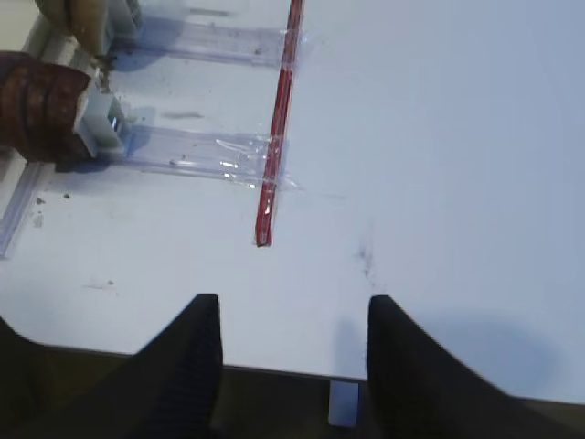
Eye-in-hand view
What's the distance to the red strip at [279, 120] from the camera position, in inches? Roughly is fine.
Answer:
14in
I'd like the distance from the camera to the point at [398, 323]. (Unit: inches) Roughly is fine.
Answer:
4in
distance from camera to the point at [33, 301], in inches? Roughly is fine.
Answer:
11in
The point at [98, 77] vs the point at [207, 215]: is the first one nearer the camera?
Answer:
nope
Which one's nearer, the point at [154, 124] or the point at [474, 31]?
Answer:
the point at [154, 124]
